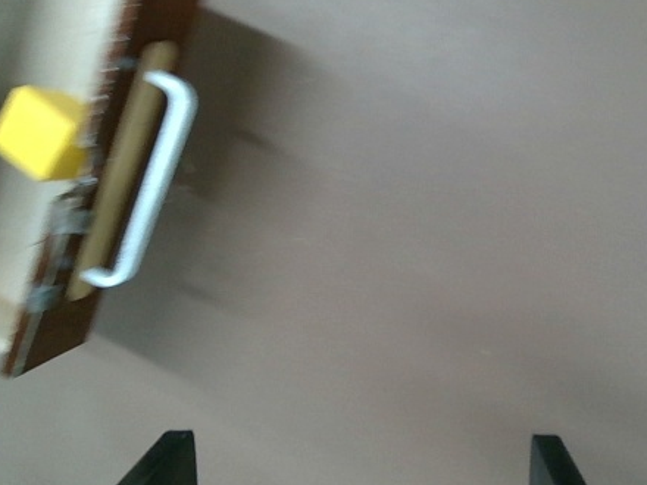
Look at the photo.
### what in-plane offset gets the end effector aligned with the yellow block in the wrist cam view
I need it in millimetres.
left: 249 mm, up: 109 mm

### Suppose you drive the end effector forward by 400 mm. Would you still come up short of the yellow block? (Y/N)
N

